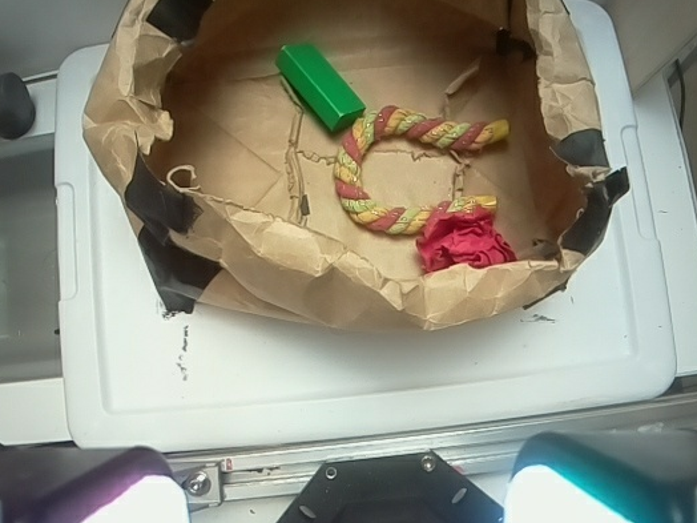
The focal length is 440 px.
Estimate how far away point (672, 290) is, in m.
0.271
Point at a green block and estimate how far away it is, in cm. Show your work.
Location: (319, 85)
Edges: (284, 45), (351, 124)
Size in the image = sqrt((351 - 284)^2 + (124 - 45)^2) = 104 px
Actual size ≈ 6.9 cm
Distance from the camera = focal length * actual size / size in the image = 440 * 6.9 / 104 = 29.2 cm
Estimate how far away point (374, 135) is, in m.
0.284
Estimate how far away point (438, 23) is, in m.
0.284
